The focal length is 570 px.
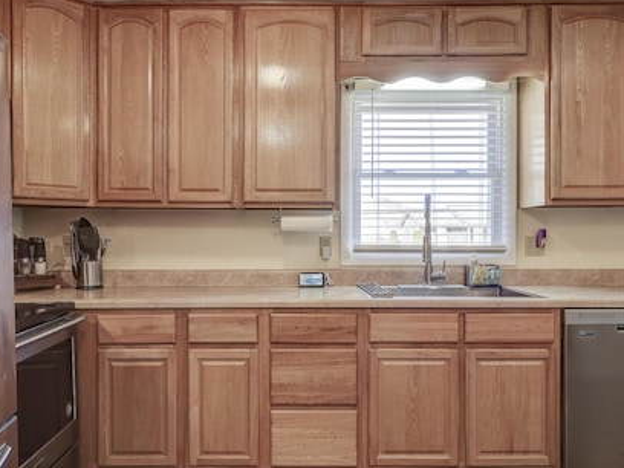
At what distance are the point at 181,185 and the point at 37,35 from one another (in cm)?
94

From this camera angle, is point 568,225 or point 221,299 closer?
point 221,299

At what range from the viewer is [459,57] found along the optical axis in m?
2.91

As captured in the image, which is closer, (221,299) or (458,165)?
(221,299)

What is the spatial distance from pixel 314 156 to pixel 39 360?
1.56 m

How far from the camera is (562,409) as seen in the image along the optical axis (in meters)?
2.56

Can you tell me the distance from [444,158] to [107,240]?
1.93 m

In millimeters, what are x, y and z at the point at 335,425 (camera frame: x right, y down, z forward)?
(104, 858, 2516)

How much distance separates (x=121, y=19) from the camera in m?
2.82

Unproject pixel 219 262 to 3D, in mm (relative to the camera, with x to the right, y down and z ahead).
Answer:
(-520, 160, 3151)

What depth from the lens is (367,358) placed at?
100.0 inches

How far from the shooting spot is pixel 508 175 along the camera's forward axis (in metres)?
3.27

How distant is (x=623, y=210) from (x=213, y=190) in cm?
227

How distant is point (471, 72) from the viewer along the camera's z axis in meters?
2.92

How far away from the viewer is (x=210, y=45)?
9.30ft

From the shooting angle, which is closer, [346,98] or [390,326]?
[390,326]

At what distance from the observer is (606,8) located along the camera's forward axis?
2932 mm

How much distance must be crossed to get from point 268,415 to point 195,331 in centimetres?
50

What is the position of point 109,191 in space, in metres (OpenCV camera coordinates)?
(-1.02, -0.21, 2.81)

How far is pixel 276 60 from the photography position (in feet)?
9.35

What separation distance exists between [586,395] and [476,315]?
59 centimetres
